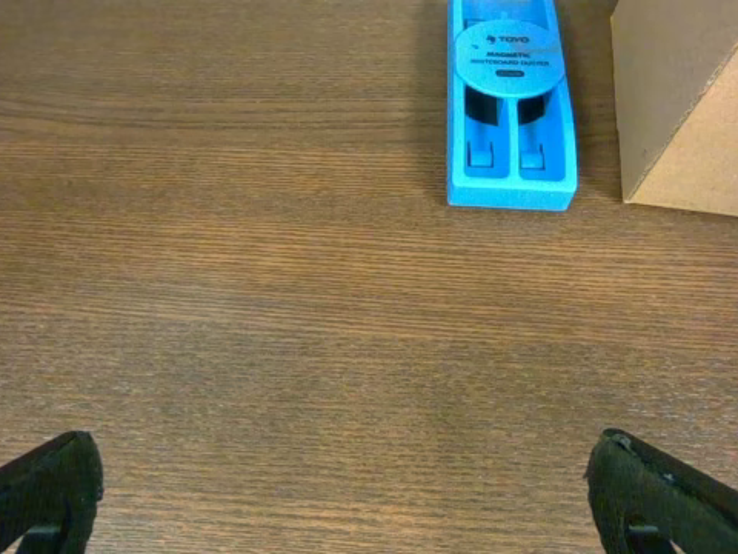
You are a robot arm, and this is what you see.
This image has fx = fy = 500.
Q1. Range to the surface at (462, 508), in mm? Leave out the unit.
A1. 171

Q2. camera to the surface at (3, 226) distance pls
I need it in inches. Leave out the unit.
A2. 9.1

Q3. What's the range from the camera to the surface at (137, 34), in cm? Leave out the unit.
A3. 29.7

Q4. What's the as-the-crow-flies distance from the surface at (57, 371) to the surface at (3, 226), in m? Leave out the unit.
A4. 0.086

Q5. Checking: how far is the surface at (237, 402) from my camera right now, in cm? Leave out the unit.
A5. 18.9

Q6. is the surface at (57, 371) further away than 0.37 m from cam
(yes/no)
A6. no

